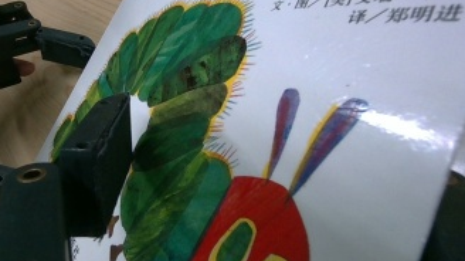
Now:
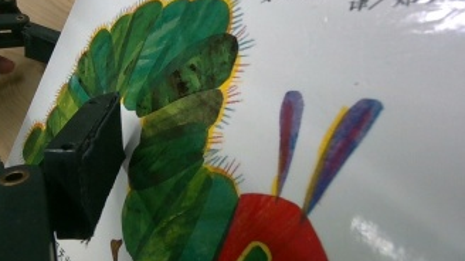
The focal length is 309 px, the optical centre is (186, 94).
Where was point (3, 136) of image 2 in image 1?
[37, 136]
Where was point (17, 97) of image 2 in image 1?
[46, 97]
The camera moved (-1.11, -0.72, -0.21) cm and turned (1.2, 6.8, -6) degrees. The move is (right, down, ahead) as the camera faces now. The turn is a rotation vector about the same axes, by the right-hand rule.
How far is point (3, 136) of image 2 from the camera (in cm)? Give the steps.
Match in image 1: (37, 136)
Lens distortion: small
Without the rotation = (37, 136) rotated by (-1.2, -6.8, 6) degrees = (-16, 127)
Shift in x = -16 - 3 = -19 px
Pixels from centre = -16 - 186 = -202 px
Depth = (focal length · move right - pixels from centre · move ahead) / shift = (309 · (-1.11) - (-202) · (-0.21)) / (-19) = (-342.99 - 42.42) / (-19) = -385.41 / (-19) = 20.3 cm
